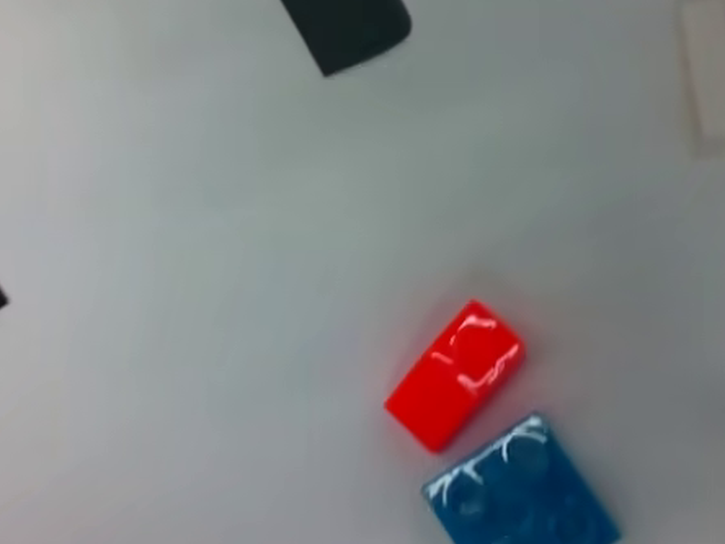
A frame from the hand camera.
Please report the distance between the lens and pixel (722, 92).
22.4 cm
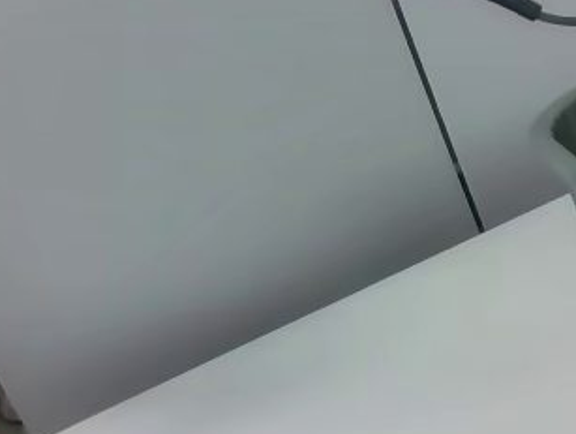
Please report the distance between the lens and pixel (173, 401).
79.0 cm
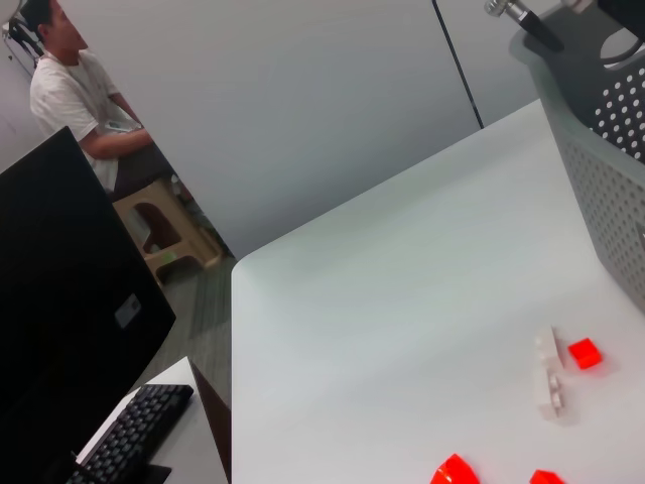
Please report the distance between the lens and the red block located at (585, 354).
41.1 cm
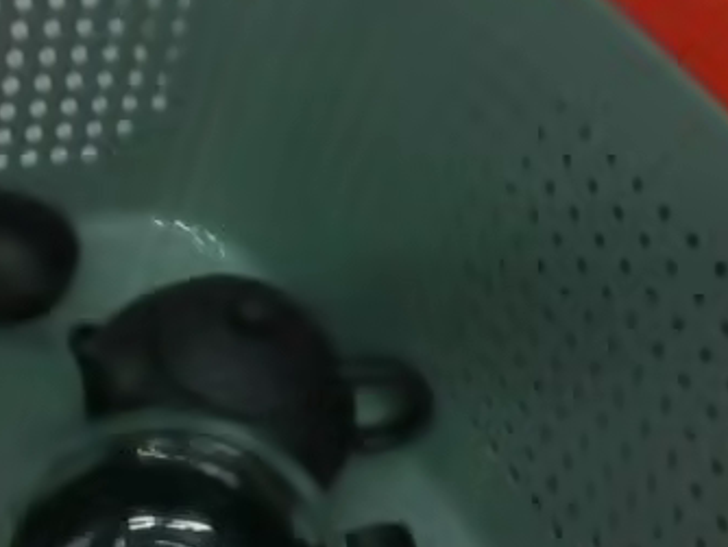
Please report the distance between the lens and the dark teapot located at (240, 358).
37.7 cm
